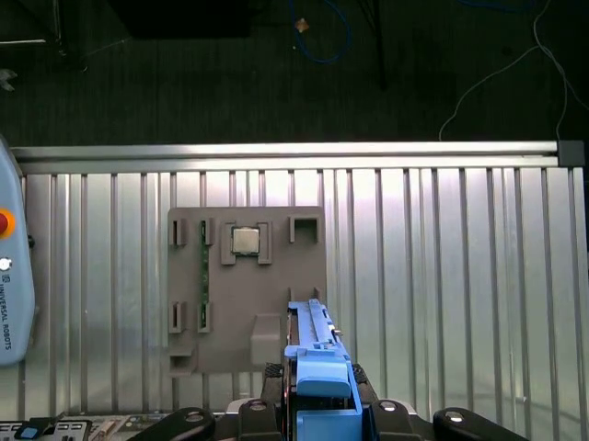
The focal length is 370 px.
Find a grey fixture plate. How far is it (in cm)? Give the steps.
Pixel: (277, 277)
Edge pixels: (246, 208), (246, 371)
Span in the image = 371 - 208 = 163 px
Real span: about 21.5 cm
Distance = focal length * real span / span in the image = 370 * 21.5 / 163 = 48.8 cm
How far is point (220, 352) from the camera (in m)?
0.473
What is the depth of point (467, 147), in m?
0.505
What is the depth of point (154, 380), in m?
0.475
